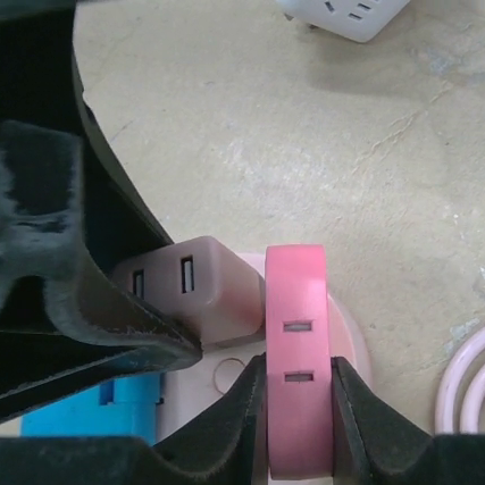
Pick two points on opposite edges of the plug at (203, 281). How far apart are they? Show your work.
Actual size ≈ 2.7 cm
Edge pixels: (176, 318), (227, 250)
Size in the image = √((227 − 176)² + (318 − 250)²) = 85 px
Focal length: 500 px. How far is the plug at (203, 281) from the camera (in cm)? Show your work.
Distance = focal length × actual size ÷ size in the image = 500 × 2.7 ÷ 85 = 15.9 cm
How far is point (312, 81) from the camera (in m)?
0.247
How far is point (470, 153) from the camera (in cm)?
22.1
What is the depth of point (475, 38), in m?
0.233
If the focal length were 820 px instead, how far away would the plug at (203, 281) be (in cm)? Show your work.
Distance = focal length × actual size ÷ size in the image = 820 × 2.7 ÷ 85 = 26.0 cm
